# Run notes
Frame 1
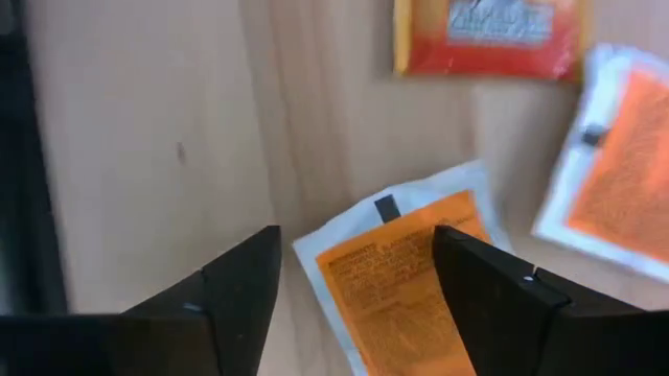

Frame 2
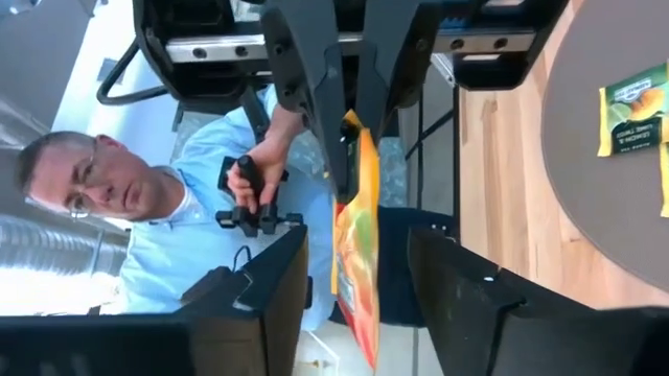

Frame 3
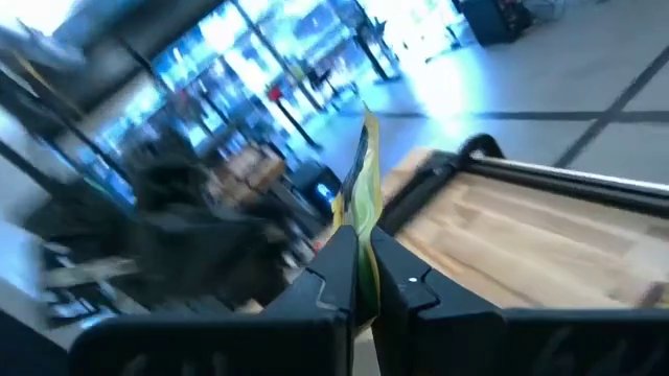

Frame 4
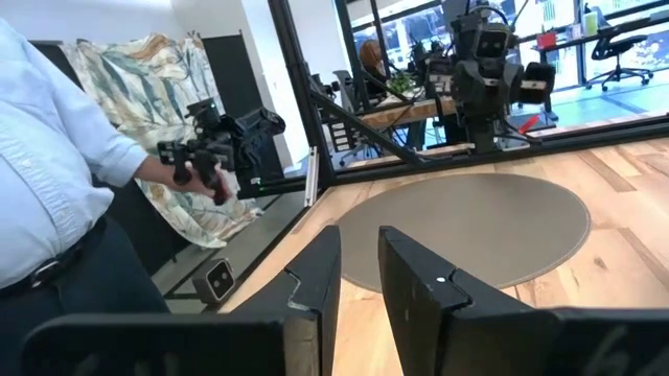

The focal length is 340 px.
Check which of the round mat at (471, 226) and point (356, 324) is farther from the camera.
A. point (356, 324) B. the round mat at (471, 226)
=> B
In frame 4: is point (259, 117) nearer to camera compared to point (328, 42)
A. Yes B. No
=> A
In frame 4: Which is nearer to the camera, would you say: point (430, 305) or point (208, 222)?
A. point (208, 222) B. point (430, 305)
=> B
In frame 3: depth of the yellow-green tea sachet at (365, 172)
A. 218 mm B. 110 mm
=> B
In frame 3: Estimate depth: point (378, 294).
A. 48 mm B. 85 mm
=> B
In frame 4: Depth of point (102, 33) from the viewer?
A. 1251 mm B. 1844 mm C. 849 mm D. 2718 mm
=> D
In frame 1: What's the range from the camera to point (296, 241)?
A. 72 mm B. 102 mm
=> B
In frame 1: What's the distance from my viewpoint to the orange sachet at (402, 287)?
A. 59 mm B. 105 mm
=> B
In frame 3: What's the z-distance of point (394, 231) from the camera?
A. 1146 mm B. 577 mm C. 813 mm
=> B
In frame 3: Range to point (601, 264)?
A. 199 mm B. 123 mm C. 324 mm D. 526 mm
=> C
